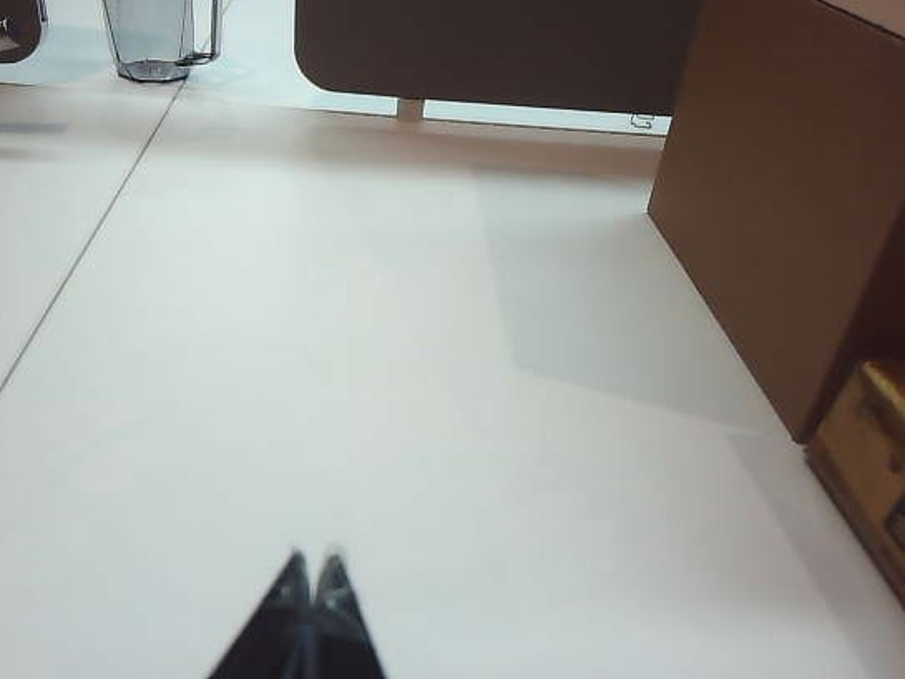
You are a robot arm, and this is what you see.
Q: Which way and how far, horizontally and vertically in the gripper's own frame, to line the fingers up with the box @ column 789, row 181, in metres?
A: right: 0.20 metres and down: 0.05 metres
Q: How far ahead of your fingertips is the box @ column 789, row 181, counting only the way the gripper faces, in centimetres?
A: 28 centimetres
